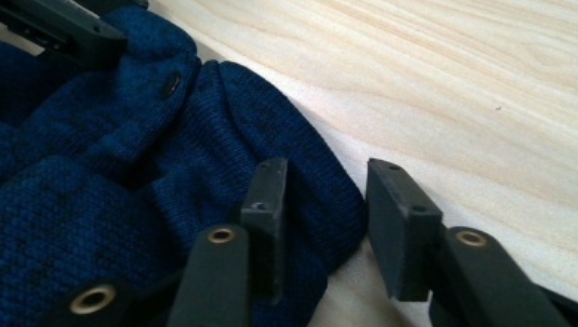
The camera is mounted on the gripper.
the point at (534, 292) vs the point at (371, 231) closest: the point at (534, 292)
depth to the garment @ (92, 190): 8.5 centimeters
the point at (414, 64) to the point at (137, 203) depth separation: 4.9 centimeters
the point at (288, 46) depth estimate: 15.5 centimeters
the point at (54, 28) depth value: 13.3 centimeters
